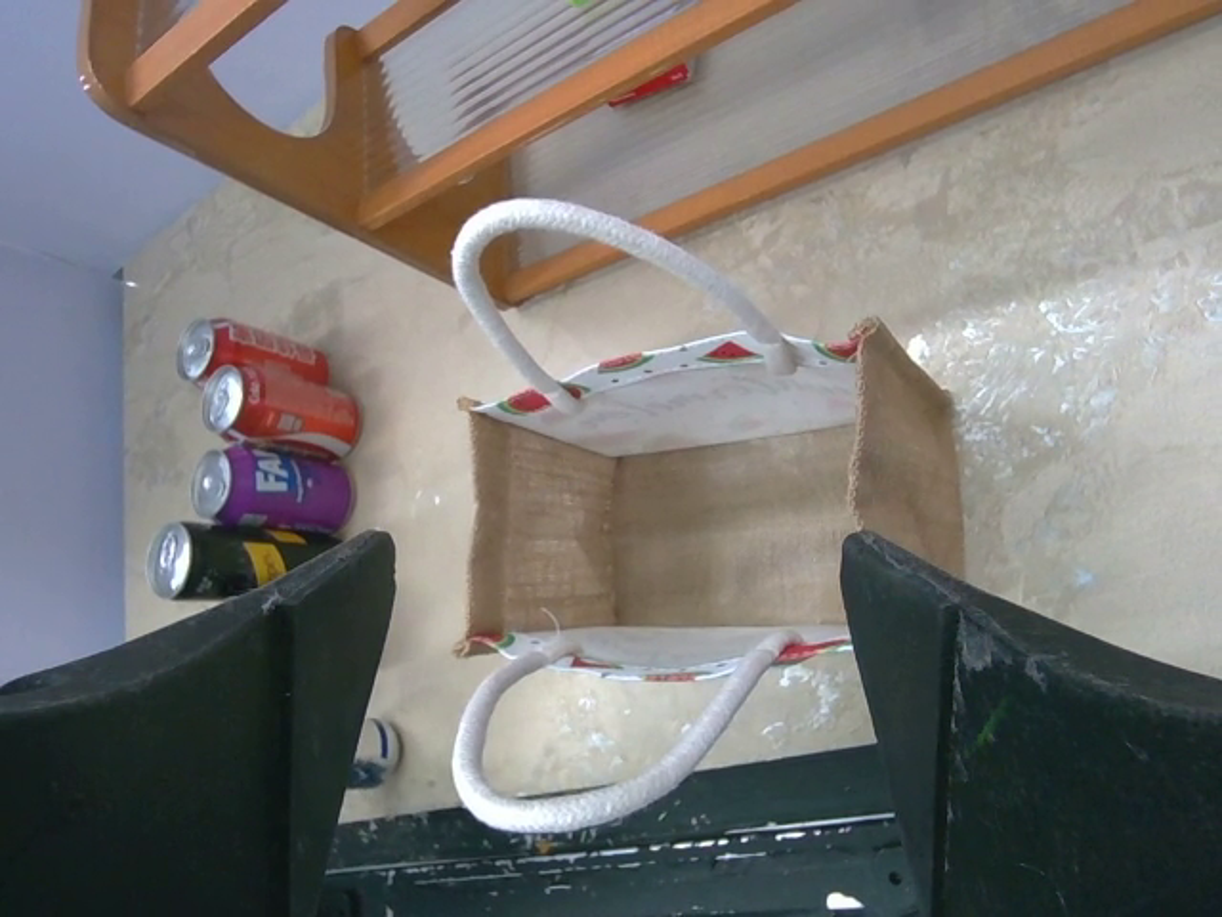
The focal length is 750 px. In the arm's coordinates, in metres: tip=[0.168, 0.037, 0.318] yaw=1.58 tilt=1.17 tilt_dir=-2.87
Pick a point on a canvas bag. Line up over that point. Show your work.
Canvas bag: at (673, 495)
Where the gripper would land: (919, 594)
Error right in the picture ≈ -0.147 m
Error up in the picture ≈ 0.067 m
Picture right, in the arm's axes = (cos(yaw), sin(yaw)) = (cos(1.58), sin(1.58)) = (-0.009, 1.000)
Picture up, in the arm's axes = (-sin(yaw), cos(yaw)) = (-1.000, -0.009)
Move = error right · picture right + error up · picture up = -0.147 · (-0.009, 1.000) + 0.067 · (-1.000, -0.009) = (-0.066, -0.148) m
Goal = tip + move = (0.168, 0.037) + (-0.066, -0.148) = (0.102, -0.111) m
Length of the move = √((-0.066)² + (-0.148)²) = 0.162 m
Lined up before moving (within 0.02 m)? 0.162 ≥ 0.02, so no
